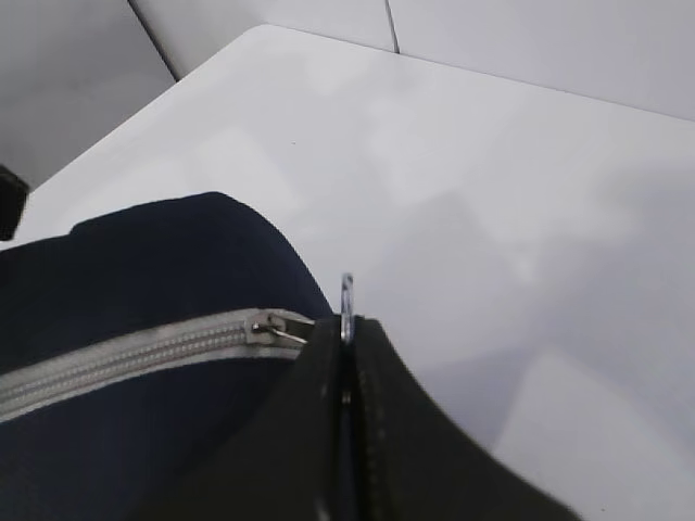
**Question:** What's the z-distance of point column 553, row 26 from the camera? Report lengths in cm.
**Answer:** Roughly 46.4 centimeters from the viewpoint.

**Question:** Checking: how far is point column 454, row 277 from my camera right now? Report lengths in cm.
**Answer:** Around 40.4 centimeters.

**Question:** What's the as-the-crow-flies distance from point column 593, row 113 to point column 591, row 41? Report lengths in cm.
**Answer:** Looks like 6.1 centimeters.

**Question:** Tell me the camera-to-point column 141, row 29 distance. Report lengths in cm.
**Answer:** Depth: 113.5 centimeters.

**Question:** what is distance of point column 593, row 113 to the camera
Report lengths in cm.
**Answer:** Point column 593, row 113 sits about 47.6 centimeters away.

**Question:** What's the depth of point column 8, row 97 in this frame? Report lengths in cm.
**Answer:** 97.5 centimeters or so.

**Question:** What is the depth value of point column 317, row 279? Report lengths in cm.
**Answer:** That's 43.6 centimeters.

